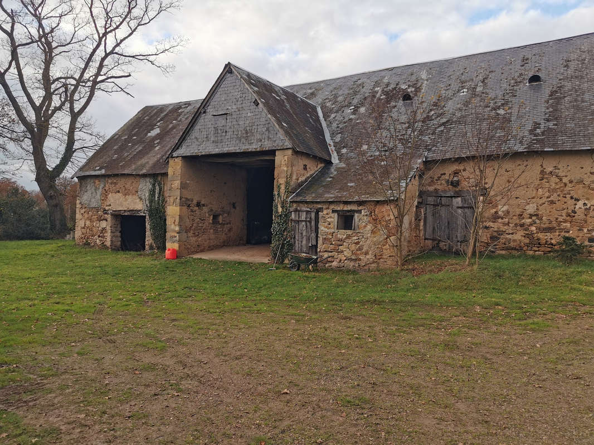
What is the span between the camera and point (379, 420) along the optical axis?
4.45 m

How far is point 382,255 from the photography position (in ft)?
43.3

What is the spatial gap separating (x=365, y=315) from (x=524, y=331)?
9.35 feet

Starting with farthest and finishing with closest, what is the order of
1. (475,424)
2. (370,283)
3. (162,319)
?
(370,283) → (162,319) → (475,424)

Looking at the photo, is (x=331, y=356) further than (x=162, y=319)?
No

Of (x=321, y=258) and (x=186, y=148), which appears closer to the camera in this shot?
(x=321, y=258)

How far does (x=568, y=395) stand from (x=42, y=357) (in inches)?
271

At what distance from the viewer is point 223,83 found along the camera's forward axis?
16453 mm

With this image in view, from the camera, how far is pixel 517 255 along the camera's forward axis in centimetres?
1380

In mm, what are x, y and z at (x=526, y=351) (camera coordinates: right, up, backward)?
(3448, -1940, -6516)

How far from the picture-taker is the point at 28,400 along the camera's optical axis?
4.92m

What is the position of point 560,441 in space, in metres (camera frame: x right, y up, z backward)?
(2.43, -2.03, -4.00)

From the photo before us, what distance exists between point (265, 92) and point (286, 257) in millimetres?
6516

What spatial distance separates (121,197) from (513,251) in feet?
53.7

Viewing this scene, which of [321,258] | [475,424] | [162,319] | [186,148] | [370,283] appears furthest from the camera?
[186,148]

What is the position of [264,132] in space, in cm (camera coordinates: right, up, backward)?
(-113, 319, -1528)

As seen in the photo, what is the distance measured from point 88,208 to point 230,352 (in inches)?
684

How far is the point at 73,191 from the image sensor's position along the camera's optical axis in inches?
1451

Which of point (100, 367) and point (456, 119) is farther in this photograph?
point (456, 119)

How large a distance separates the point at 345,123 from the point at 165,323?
12390 mm

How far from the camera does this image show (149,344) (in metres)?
6.95

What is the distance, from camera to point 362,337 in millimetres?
7309

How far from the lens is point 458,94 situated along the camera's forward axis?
1703cm
